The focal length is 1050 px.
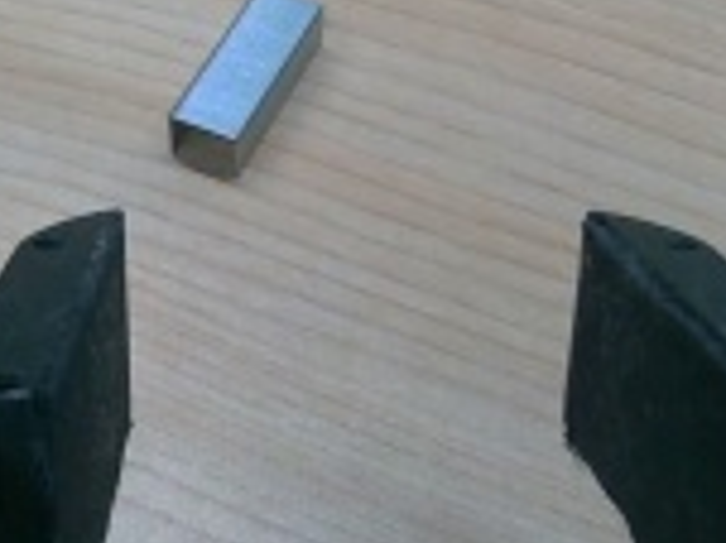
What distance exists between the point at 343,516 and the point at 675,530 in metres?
0.068

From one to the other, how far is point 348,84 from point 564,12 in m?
0.045

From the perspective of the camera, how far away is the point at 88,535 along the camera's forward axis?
0.081 meters

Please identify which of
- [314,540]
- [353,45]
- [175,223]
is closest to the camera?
[314,540]

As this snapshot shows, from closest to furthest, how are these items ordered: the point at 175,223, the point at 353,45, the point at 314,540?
the point at 314,540 < the point at 175,223 < the point at 353,45

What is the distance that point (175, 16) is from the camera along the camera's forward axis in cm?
19.2

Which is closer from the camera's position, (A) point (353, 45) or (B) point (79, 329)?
(B) point (79, 329)

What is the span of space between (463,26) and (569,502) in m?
0.091

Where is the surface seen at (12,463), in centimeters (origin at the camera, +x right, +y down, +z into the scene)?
(-2.4, 1.3, 7.0)

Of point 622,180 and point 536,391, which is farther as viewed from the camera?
point 622,180

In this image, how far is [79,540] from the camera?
0.078 meters

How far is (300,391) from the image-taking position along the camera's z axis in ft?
0.503

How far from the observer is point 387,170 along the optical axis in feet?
0.577

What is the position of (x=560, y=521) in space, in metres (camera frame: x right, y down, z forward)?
(0.026, 0.034, 0.146)

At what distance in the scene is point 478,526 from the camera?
14.5 centimetres

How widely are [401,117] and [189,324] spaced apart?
0.177ft

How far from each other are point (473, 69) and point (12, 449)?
0.449 ft

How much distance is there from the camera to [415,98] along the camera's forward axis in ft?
0.607

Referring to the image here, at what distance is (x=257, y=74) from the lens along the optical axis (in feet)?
0.566

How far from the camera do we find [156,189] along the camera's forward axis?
171mm

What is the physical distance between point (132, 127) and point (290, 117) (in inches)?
1.08

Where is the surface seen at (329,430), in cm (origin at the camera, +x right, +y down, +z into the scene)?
(-0.5, 2.2, 15.0)

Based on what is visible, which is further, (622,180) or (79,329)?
(622,180)
